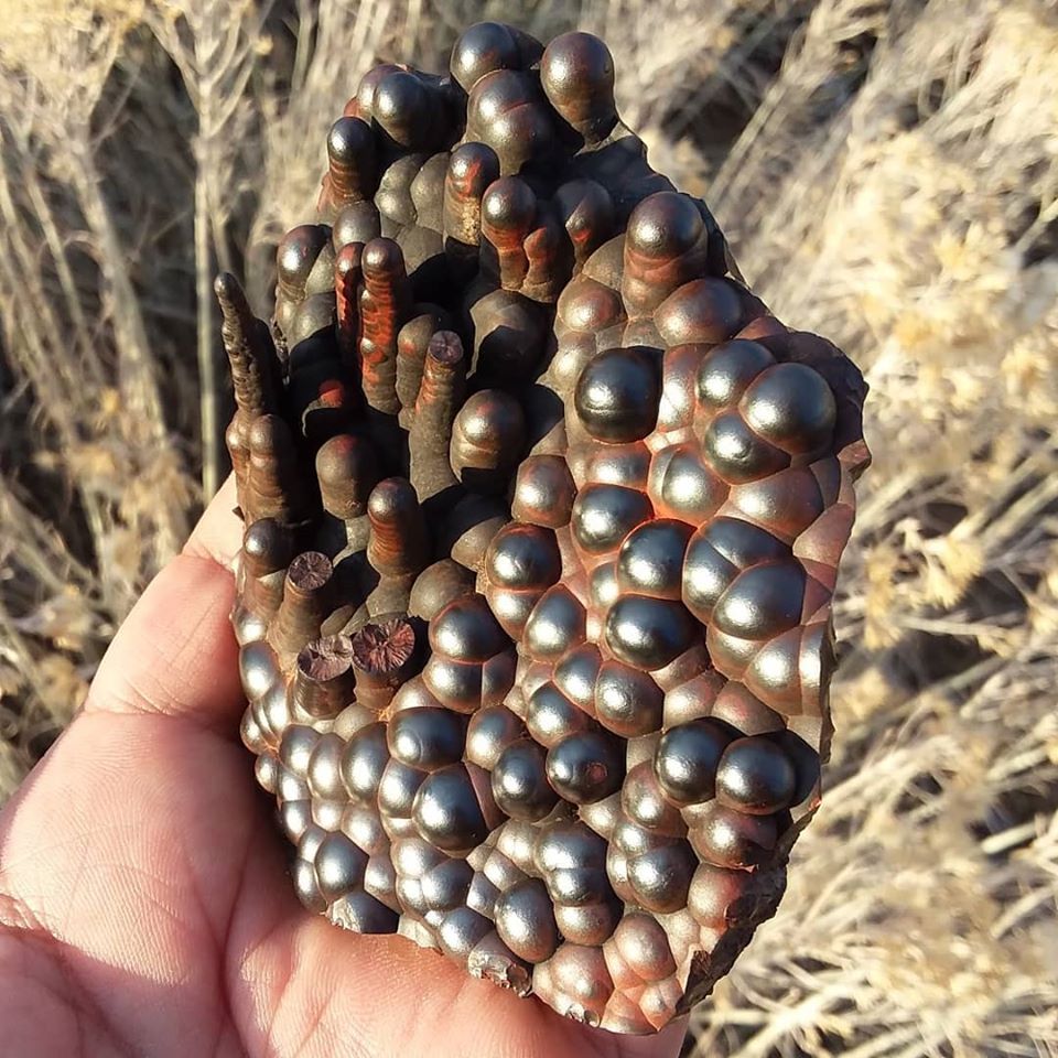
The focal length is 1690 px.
The estimated length of the mineral specimen near (x=532, y=540) is 13.5 centimeters.
The distance between the lens and the mineral specimen near (x=532, y=540) is 22.5 centimeters.
To fit around the mineral specimen near (x=532, y=540), the fingers should spread 8.3 centimeters.
